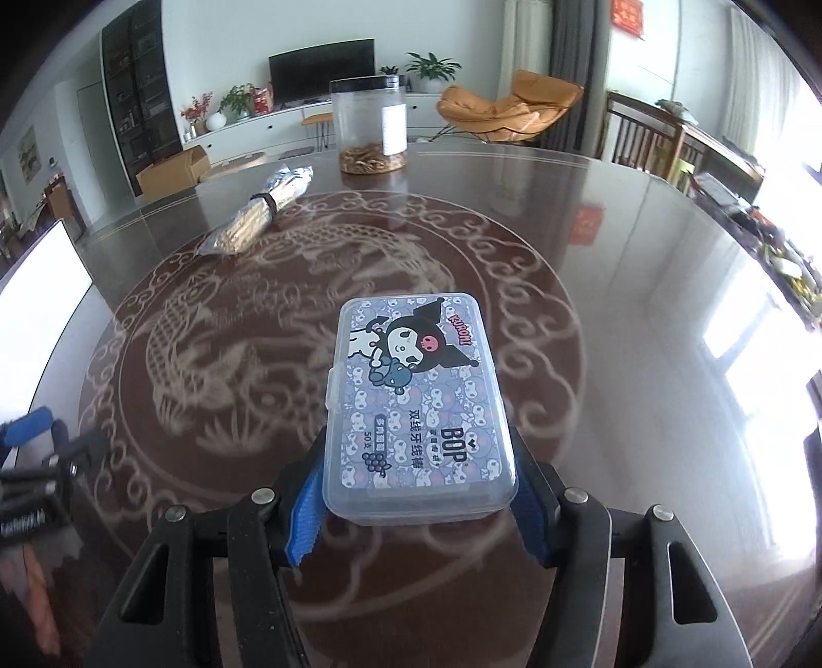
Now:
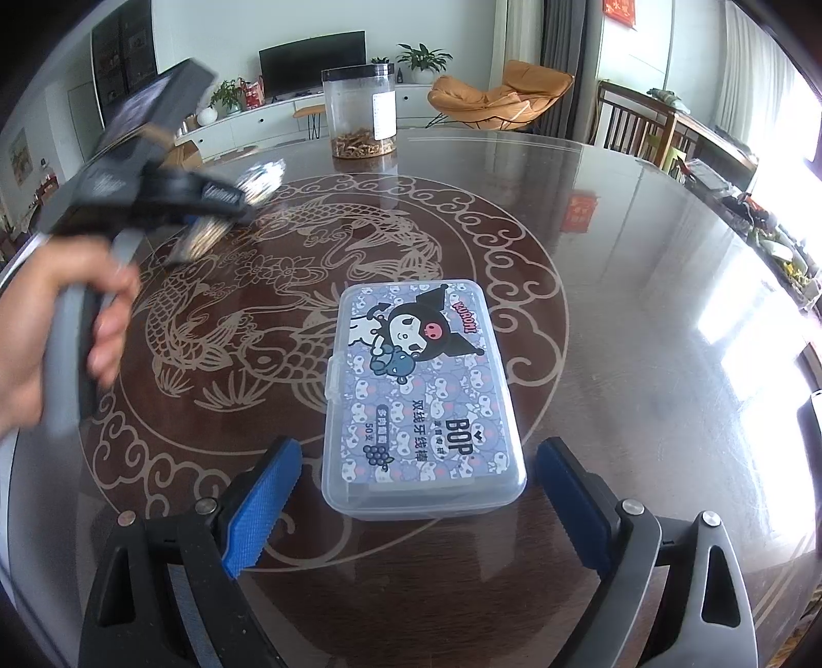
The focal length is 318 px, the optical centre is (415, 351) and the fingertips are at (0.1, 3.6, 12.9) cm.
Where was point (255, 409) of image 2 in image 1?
[258, 453]
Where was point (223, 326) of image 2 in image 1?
[225, 358]
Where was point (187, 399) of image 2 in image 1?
[189, 435]
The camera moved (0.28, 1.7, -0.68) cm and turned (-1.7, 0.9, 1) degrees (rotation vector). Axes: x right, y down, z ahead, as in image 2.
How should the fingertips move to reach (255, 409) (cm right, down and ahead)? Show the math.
Same point in image 1: (258, 453)
Lens distortion: too large to triangulate
Depth by eye: about 13.9 cm
Right of the camera: about -7.8 cm
Down from the camera: about 2.8 cm
Offset = (right, down, depth) - fingertips = (-7.8, 2.8, 13.9) - (0.1, 3.6, 12.9) = (-7.9, -0.8, 1.0) cm
Between the fingers? no
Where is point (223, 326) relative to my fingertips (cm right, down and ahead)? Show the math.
Same point in image 1: (225, 358)
Lens distortion: too large to triangulate
Depth by eye: about 17.2 cm
Right of the camera: about -12.0 cm
Down from the camera: about -1.6 cm
Offset = (right, down, depth) - fingertips = (-12.0, -1.6, 17.2) - (0.1, 3.6, 12.9) = (-12.1, -5.2, 4.3) cm
Between the fingers? no
